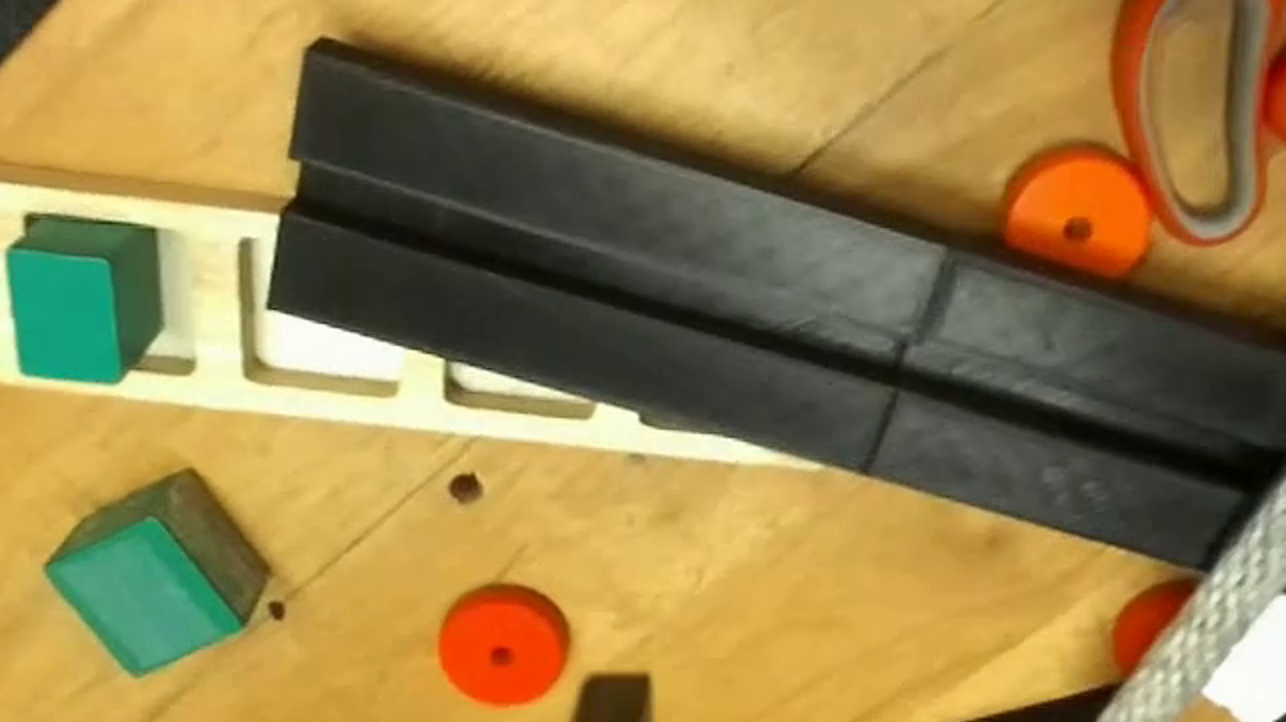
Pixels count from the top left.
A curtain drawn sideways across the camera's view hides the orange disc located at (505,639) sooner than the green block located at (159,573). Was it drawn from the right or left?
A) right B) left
A) right
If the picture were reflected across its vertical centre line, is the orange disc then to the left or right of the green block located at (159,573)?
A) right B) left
B) left
